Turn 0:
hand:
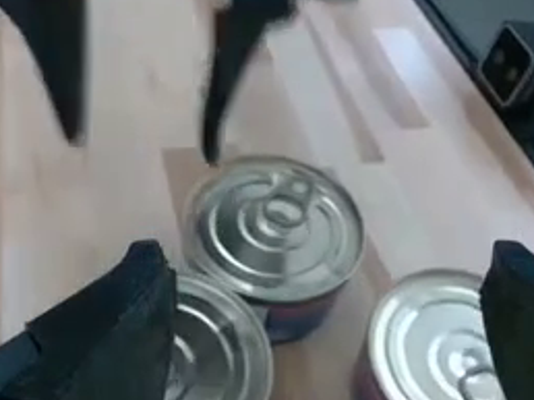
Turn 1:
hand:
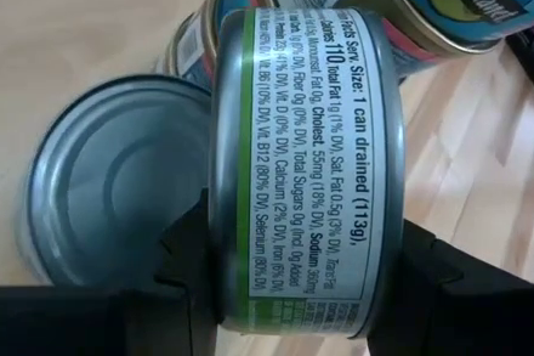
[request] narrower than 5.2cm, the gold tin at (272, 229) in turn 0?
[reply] No
